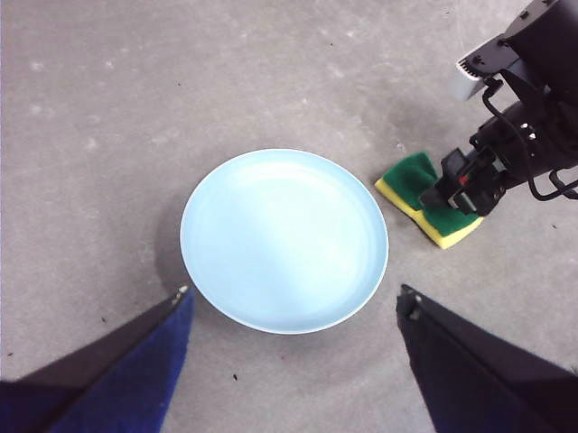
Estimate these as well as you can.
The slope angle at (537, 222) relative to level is 0°.
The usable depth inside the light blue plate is 0.02 m.
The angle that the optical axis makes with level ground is 58°.
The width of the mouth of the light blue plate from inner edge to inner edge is 0.20 m.
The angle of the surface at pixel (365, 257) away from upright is 69°.
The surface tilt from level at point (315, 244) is 1°.
